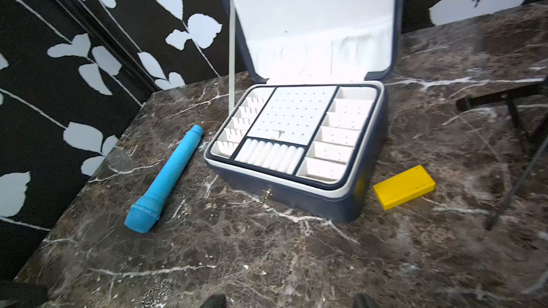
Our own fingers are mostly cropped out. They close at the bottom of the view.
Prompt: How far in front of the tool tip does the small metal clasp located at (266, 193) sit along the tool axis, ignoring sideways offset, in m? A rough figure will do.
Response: It's 0.19 m.

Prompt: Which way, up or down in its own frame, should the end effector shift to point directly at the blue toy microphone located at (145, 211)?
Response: It's down in the gripper's frame.

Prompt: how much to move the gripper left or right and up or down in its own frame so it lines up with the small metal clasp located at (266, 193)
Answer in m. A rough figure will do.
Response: Shift 0.03 m left and 0.06 m down.

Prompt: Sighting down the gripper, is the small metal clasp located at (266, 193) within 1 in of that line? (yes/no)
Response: No.

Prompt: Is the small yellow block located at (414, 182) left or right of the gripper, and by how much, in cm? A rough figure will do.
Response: Roughly 14 cm right.

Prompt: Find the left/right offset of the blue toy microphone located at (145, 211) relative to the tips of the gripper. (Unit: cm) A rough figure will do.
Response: I'd say 24 cm left.

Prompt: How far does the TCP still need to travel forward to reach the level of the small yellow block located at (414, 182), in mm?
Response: 157 mm more.

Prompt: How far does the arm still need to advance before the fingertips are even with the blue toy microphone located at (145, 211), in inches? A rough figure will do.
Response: About 9 in.

